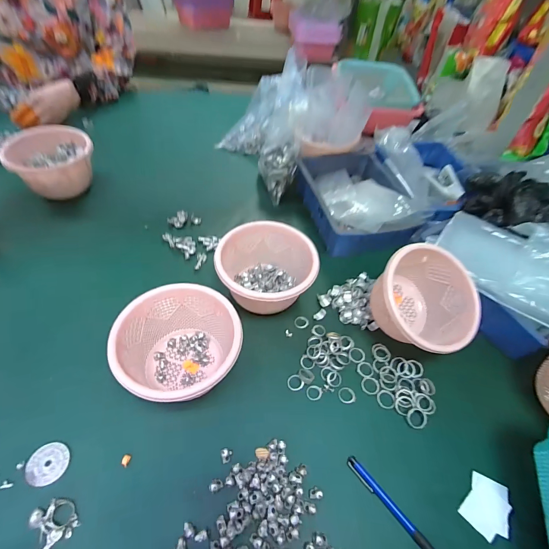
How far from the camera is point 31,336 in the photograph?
44.6 cm

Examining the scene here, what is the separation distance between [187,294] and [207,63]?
1.941m

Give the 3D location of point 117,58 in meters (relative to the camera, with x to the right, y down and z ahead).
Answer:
(-0.436, -0.601, 0.903)

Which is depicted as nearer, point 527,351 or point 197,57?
point 527,351

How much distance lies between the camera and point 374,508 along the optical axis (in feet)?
1.198

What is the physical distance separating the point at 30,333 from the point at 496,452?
0.631m

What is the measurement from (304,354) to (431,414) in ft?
0.597

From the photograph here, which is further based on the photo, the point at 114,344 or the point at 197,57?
the point at 197,57

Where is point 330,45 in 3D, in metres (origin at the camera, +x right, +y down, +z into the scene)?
(0.270, -1.105, 1.568)

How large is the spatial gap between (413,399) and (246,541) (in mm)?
260

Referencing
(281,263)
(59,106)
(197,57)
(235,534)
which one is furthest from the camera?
(197,57)

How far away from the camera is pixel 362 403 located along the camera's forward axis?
434mm

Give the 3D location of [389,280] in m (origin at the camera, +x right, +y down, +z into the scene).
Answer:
(0.151, 0.008, 0.425)

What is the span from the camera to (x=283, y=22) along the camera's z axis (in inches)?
66.23

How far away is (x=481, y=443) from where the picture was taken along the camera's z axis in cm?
40.9

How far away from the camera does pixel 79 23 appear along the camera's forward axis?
84.8 cm

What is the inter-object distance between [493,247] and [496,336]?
143 mm

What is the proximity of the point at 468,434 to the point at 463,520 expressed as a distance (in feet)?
0.310

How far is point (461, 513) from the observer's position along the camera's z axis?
14.53 inches

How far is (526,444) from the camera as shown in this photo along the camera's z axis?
403 millimetres

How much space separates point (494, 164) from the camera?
709mm

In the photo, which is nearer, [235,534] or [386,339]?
[235,534]

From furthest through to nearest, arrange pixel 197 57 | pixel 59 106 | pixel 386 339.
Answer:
pixel 197 57
pixel 59 106
pixel 386 339
